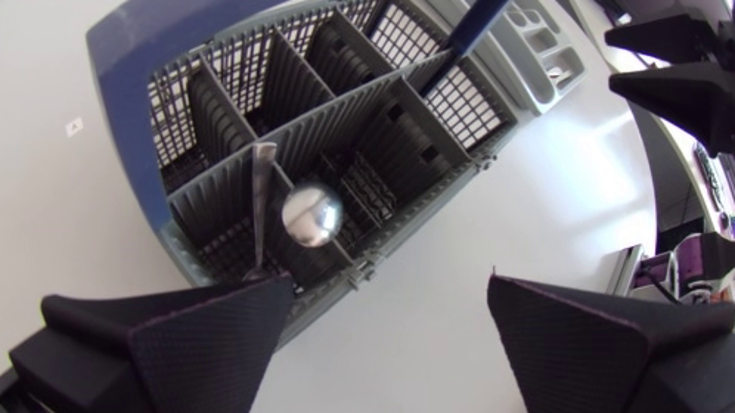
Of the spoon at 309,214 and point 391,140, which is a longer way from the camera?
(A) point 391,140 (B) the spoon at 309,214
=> (A)
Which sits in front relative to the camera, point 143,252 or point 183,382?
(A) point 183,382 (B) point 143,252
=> (A)
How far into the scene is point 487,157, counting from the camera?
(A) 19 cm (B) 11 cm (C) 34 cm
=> (A)
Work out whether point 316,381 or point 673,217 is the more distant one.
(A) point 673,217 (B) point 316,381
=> (A)
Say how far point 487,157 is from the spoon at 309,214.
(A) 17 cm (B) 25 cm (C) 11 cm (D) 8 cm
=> (C)
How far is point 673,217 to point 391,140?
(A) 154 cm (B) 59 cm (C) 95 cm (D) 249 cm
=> (D)
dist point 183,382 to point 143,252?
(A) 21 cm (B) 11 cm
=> (A)
